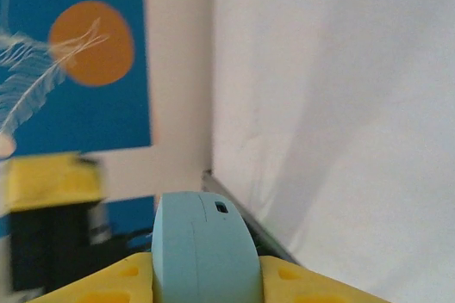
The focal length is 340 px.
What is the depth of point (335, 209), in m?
0.395
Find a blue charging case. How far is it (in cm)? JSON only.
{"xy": [206, 273], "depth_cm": 7.5}
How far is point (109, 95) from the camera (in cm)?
71.6
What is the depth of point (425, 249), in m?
0.290
